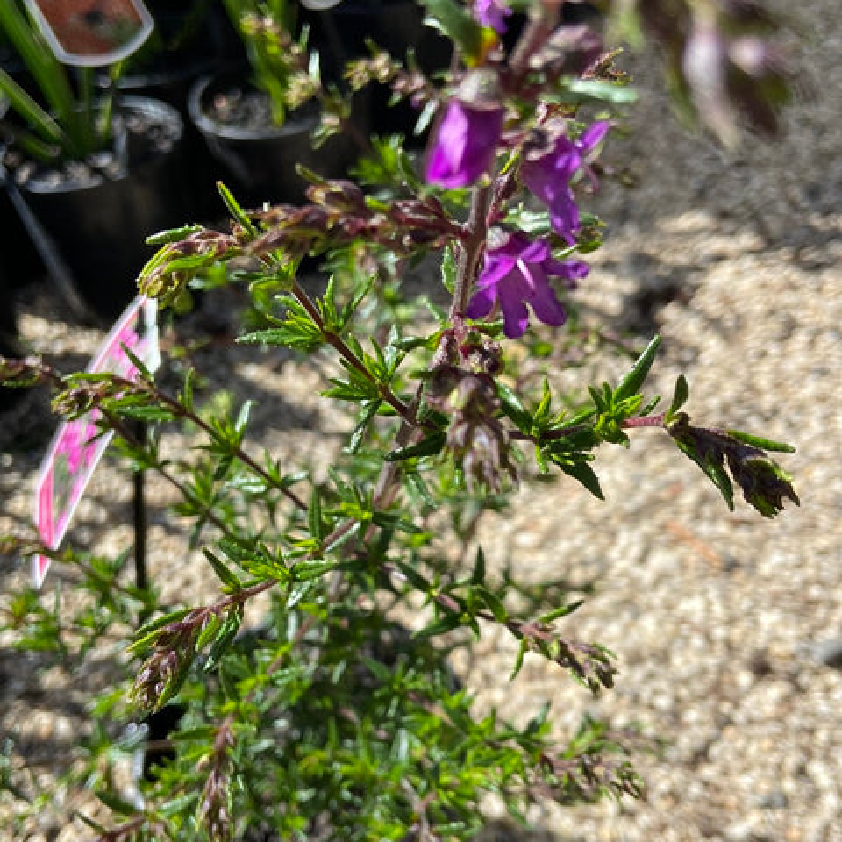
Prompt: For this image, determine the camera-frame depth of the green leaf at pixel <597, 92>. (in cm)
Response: 29.4 cm

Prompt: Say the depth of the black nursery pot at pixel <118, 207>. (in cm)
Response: 82.2 cm

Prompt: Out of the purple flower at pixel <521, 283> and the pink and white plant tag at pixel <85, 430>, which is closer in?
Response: the purple flower

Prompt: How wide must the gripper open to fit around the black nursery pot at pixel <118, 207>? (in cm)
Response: 12.5 cm

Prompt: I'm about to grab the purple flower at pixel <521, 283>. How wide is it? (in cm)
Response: 2.2 cm

